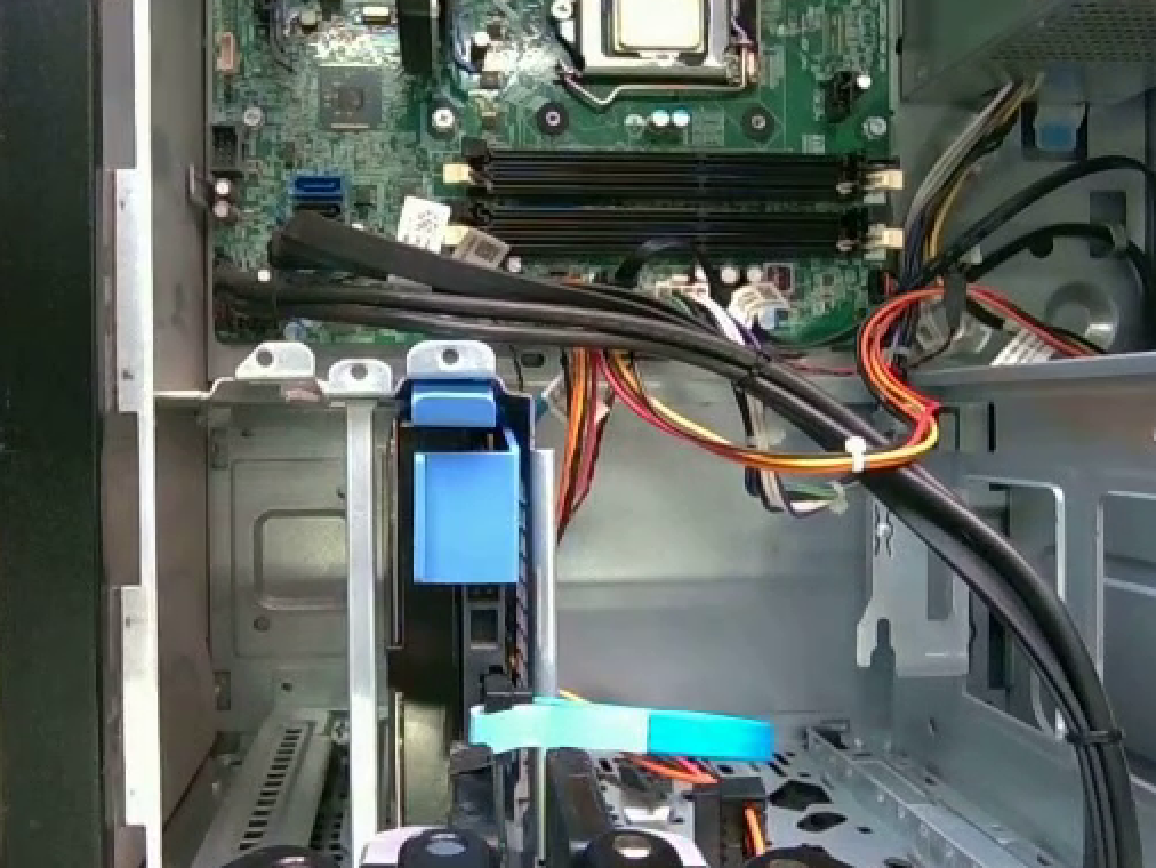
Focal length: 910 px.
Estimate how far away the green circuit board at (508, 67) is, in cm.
32.8
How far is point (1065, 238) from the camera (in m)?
0.343
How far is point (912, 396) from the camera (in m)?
0.283
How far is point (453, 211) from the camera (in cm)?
30.6
